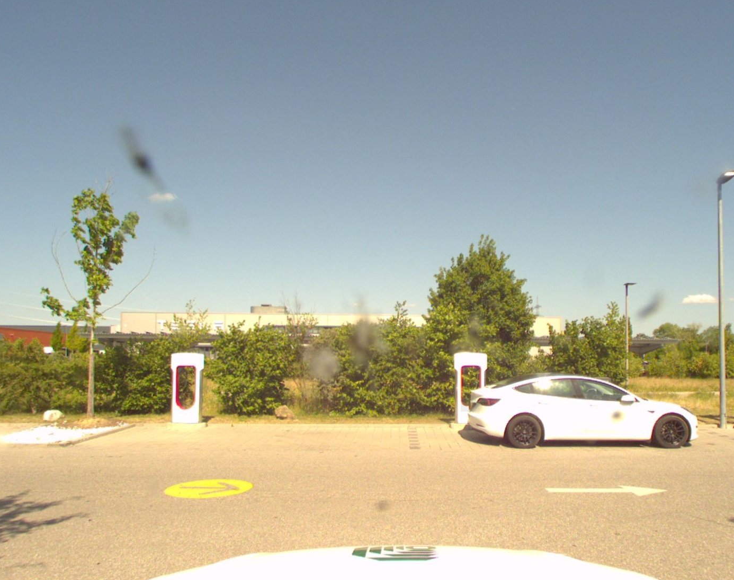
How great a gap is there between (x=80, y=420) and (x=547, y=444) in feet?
36.2

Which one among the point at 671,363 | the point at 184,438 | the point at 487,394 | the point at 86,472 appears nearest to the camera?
the point at 86,472

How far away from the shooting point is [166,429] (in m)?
12.4

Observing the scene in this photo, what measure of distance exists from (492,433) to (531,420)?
80cm

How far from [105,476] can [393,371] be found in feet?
28.6

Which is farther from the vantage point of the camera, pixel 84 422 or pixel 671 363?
pixel 671 363

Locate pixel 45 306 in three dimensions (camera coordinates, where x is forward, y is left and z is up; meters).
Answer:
(13.54, 8.19, -0.48)

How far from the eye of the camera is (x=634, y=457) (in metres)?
8.27

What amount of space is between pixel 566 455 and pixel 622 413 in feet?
6.10

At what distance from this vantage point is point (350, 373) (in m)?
14.7

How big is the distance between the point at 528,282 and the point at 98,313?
13.6 metres

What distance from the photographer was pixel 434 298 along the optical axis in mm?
17582

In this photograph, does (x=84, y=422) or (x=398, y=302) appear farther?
(x=398, y=302)

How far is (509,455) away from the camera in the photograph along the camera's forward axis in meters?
8.75

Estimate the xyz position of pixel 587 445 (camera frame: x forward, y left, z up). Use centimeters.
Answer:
(978, -441, -306)

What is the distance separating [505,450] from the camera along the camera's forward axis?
9.20 metres

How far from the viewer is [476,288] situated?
1834 centimetres

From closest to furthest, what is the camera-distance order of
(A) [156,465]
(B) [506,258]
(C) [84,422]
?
(A) [156,465], (C) [84,422], (B) [506,258]

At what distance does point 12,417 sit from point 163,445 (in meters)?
7.33

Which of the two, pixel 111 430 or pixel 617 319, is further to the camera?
pixel 617 319

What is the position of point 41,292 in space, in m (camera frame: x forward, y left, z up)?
(13.55, 8.28, -0.12)

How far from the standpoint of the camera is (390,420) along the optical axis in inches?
523

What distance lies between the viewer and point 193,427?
487 inches
